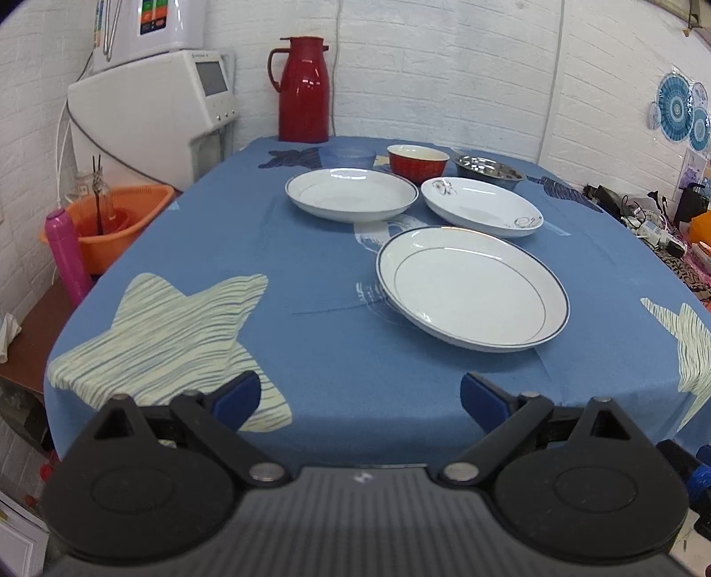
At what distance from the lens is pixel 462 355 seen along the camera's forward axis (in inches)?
9.53

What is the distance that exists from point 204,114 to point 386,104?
1.655 ft

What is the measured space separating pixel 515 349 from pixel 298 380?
0.500ft

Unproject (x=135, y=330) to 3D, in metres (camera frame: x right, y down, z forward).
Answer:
(-0.195, 0.030, 0.229)

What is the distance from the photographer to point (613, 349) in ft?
0.841

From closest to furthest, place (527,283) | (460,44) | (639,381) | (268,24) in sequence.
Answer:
1. (639,381)
2. (527,283)
3. (268,24)
4. (460,44)

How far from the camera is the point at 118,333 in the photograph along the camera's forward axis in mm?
223

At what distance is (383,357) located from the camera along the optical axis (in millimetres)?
236

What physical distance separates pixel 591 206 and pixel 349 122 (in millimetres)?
690

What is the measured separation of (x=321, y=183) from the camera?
47.4 cm

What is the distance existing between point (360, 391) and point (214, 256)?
219 millimetres

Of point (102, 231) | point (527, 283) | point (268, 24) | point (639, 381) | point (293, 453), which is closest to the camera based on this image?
point (293, 453)

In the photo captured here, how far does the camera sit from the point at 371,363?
0.754ft

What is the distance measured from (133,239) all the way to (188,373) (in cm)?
49.8

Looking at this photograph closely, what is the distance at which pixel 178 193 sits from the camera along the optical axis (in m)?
0.717

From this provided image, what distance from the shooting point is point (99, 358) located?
0.649 feet

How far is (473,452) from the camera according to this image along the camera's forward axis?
6.6 centimetres

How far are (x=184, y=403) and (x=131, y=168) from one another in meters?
0.869

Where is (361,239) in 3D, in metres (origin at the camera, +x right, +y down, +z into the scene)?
(-0.006, -0.063, 0.372)

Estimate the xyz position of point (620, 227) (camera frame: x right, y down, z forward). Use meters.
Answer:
(0.546, -0.147, 0.550)

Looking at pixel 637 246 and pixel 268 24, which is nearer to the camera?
pixel 637 246

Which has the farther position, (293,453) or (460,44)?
(460,44)

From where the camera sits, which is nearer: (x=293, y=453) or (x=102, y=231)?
(x=293, y=453)
